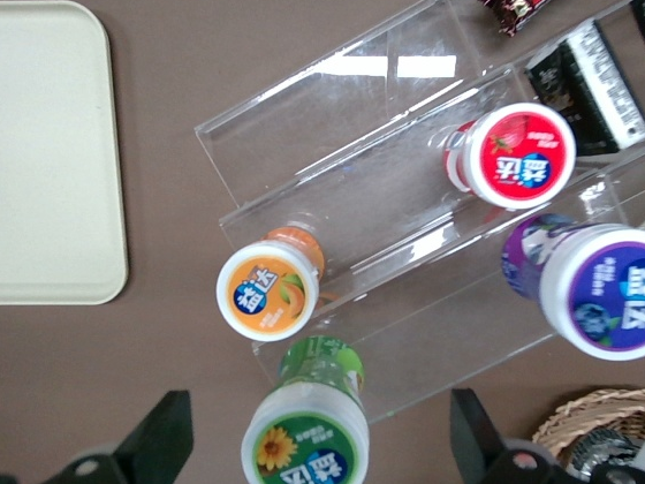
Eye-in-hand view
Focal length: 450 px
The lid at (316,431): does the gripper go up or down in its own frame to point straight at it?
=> down
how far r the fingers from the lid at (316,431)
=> 0.042 metres
